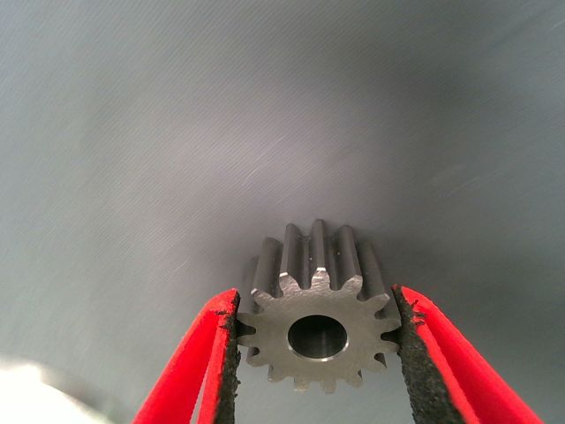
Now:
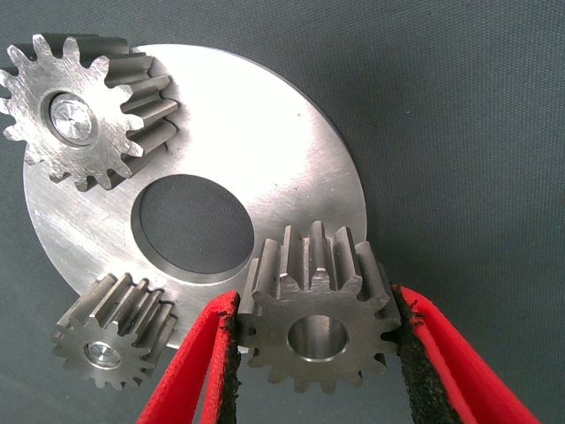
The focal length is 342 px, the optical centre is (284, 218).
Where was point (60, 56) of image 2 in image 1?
out of view
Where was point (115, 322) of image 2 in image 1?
out of view
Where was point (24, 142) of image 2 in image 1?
out of view
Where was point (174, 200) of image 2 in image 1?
out of view
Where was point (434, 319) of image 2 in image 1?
on the gripper
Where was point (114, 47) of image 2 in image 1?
out of view
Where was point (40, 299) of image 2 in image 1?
out of view
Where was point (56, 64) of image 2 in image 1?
out of view
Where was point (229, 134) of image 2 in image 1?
out of view
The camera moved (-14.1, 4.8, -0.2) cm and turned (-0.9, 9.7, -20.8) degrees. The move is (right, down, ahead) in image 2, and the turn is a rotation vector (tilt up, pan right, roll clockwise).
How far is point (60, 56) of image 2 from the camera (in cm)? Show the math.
Match in image 1: out of view, so can't triangulate
Estimated depth ≈ 7.7 cm
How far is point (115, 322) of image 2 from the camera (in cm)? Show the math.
Match in image 1: out of view, so can't triangulate
Estimated depth ≈ 11.2 cm
